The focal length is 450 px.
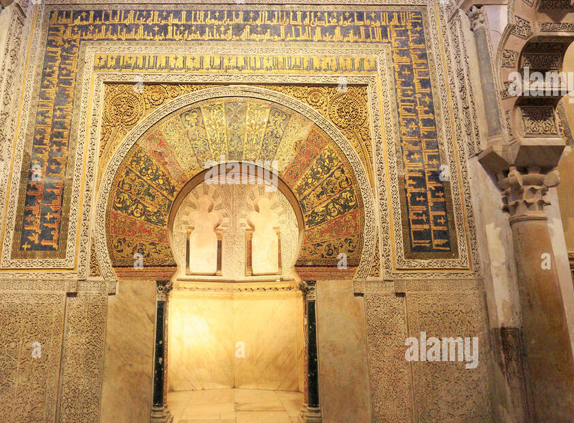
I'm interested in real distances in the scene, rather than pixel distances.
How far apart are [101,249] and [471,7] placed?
14.8 ft

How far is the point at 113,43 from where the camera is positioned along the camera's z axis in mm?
4768

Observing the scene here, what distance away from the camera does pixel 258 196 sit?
7713mm

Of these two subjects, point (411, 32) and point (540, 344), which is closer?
point (540, 344)

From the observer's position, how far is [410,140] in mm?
4830

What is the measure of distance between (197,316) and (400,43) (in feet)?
16.3

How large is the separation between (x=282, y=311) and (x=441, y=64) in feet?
14.0

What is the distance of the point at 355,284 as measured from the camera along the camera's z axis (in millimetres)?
4380

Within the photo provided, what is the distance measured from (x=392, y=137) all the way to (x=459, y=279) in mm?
1541

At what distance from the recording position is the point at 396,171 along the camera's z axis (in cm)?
473

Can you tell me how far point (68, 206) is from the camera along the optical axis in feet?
13.9

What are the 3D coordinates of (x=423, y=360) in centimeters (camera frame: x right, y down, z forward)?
(122, 134, 428)

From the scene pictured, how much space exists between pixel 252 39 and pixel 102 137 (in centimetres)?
193

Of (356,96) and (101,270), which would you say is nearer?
(101,270)

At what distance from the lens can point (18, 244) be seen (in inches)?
162

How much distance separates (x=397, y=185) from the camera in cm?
469

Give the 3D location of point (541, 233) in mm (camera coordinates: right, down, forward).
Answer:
(2234, 193, 4285)

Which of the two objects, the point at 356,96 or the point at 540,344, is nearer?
the point at 540,344

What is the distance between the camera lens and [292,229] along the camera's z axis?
7.36 metres

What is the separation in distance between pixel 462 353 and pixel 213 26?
416cm

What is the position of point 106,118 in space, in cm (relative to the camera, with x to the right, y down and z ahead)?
(-189, -97, 454)
